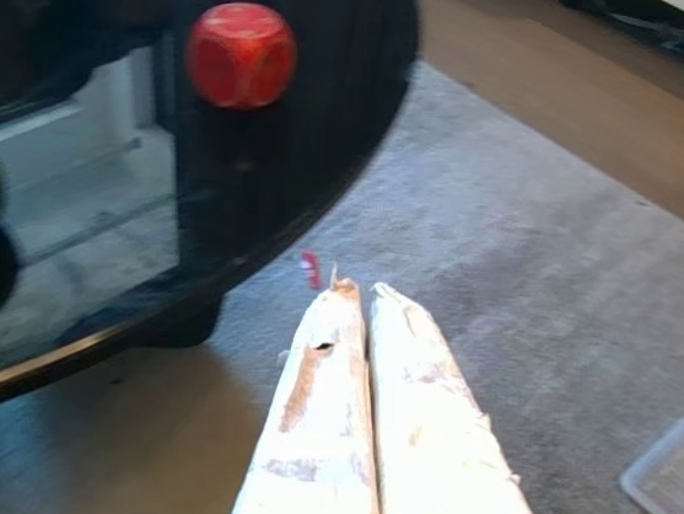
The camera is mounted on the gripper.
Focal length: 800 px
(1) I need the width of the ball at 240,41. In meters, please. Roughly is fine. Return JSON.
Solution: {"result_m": 0.07}
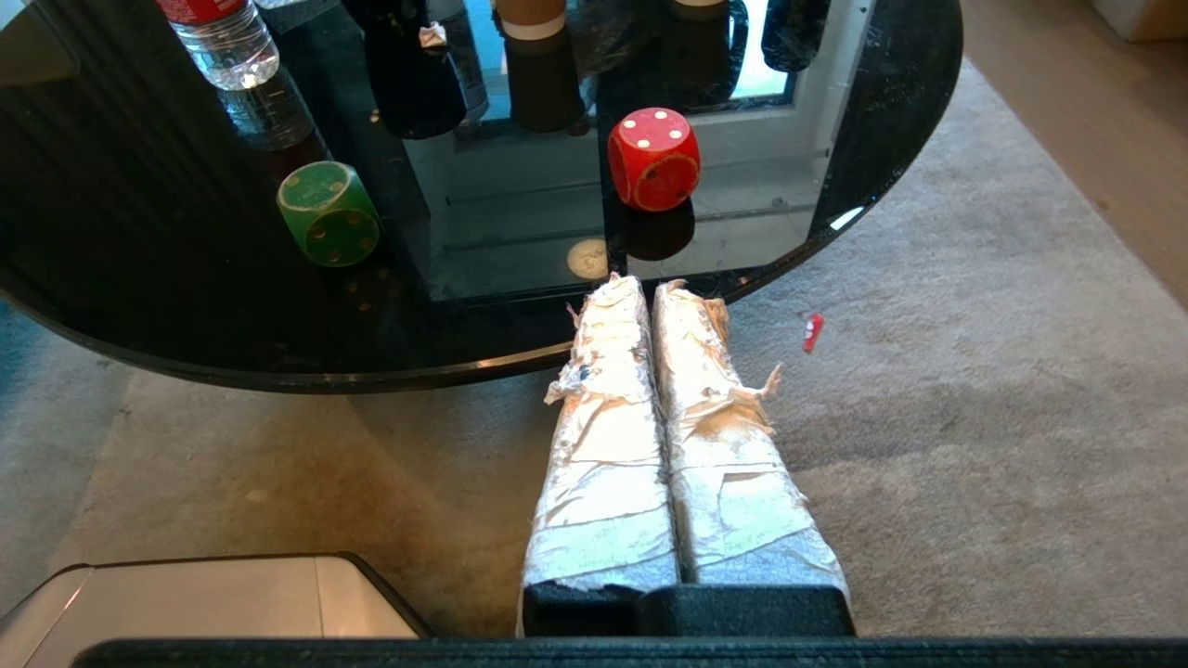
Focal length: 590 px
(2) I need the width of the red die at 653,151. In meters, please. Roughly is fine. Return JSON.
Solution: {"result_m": 0.06}
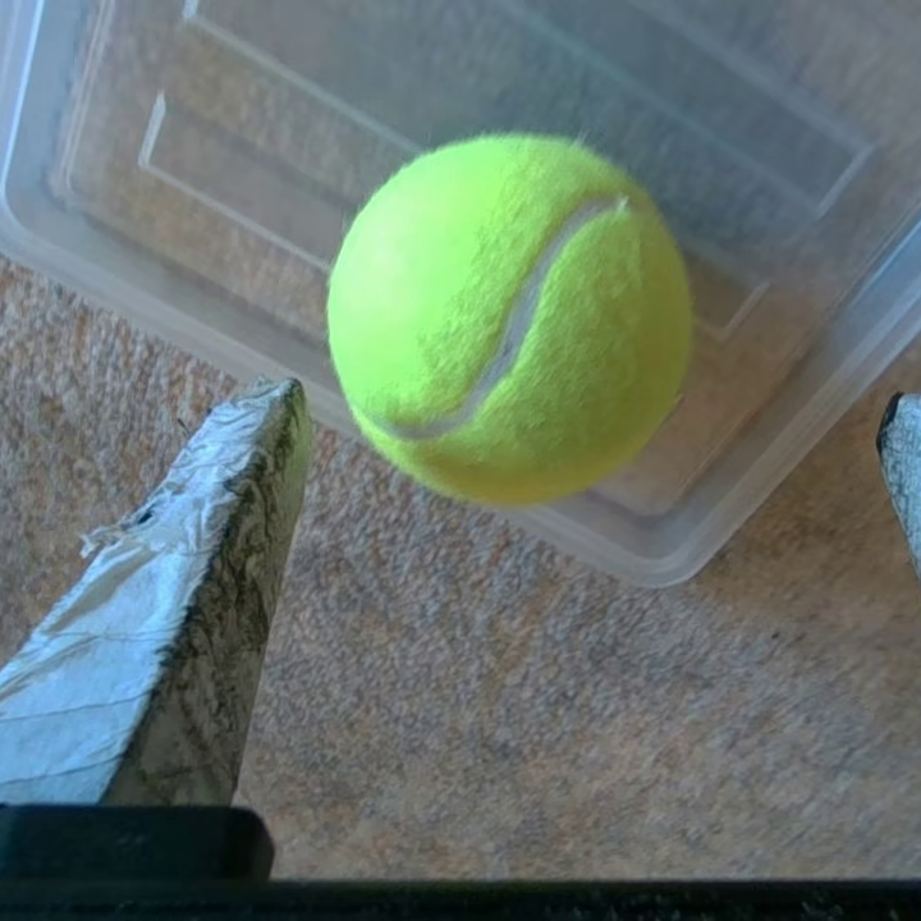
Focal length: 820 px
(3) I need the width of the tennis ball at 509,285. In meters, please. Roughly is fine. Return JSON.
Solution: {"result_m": 0.06}
